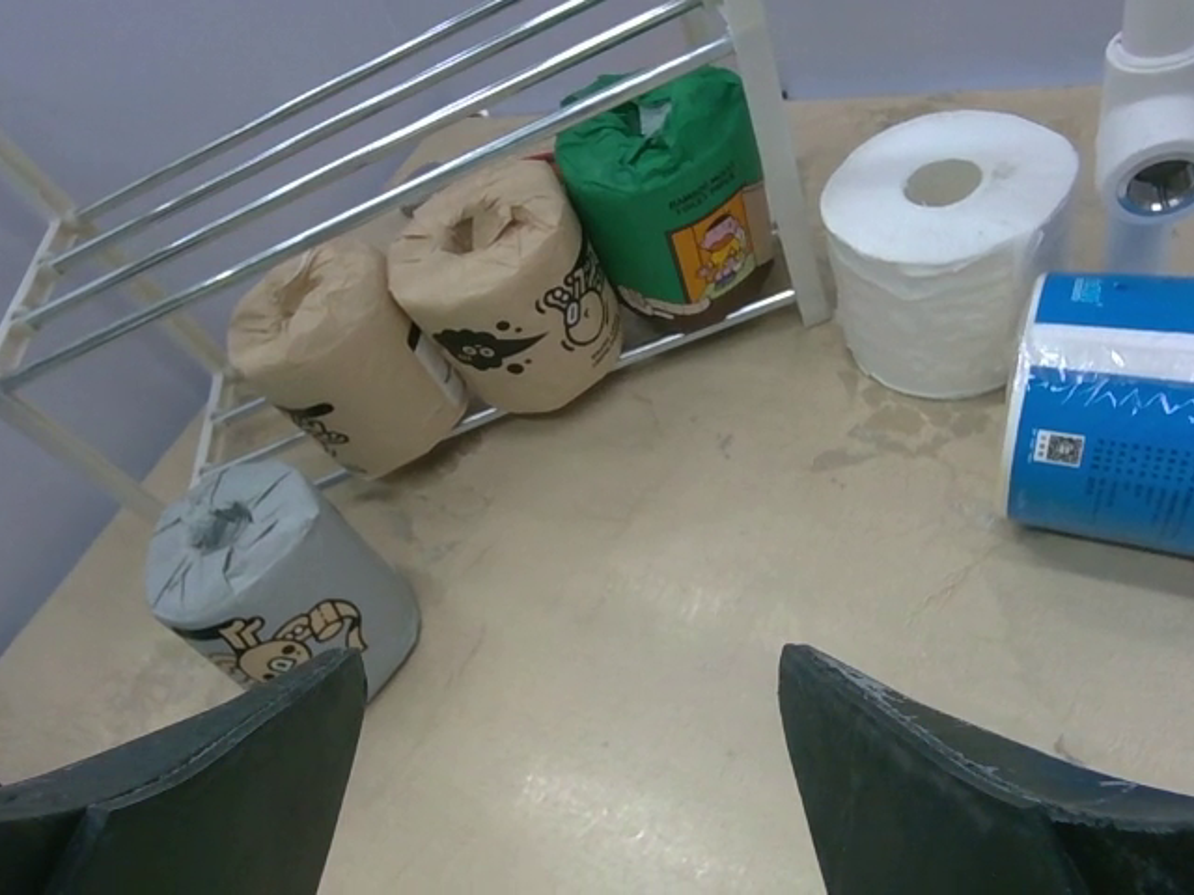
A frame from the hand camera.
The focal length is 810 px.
Prompt: To switch this shot from landscape to portrait, suppose you rotate it a quarter turn to the right, clockwise. Would the grey paper towel roll at pixel (269, 586) then sit above or below the tan roll at pixel (495, 271)?
Response: Above.

Prompt: If a scanner swept across the photo starting from its left edge, which would it reach first, the grey paper towel roll at pixel (269, 586) or the tan roll at pixel (495, 271)?
Response: The grey paper towel roll.

